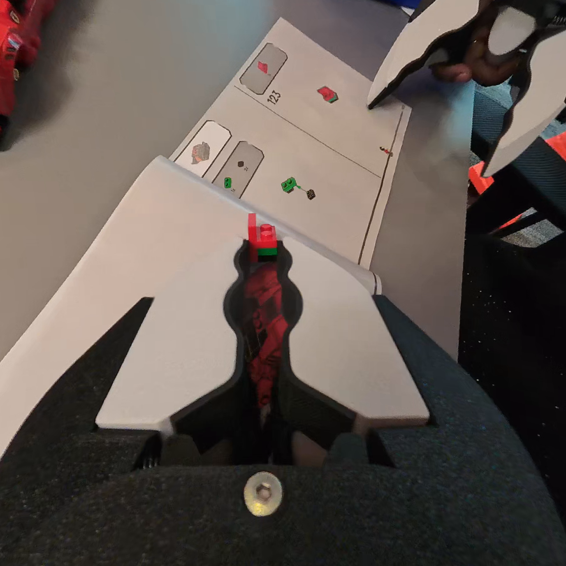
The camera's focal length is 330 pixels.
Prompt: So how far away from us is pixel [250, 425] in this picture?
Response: 13.8cm

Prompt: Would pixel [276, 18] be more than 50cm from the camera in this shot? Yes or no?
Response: no

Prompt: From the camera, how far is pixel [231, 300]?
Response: 9.5cm

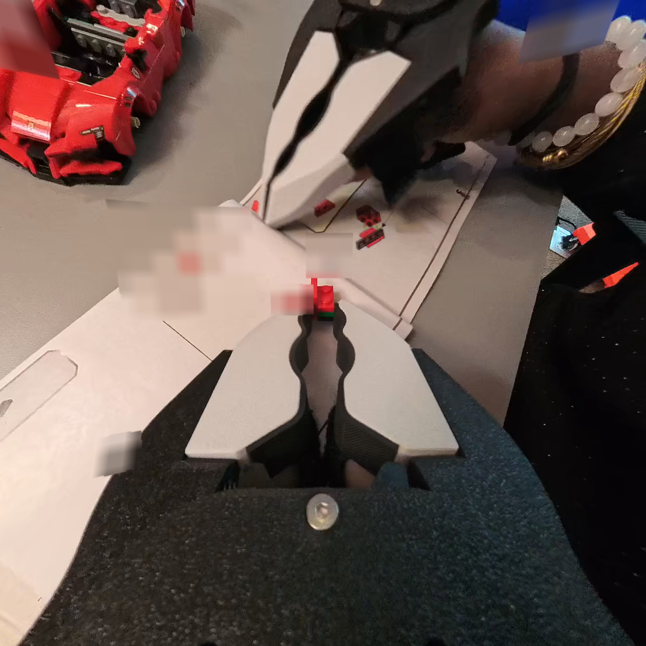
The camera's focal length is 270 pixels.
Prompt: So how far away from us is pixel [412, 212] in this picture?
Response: 18.8cm

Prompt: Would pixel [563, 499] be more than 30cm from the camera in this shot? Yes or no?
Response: no

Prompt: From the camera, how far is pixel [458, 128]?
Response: 15.5cm

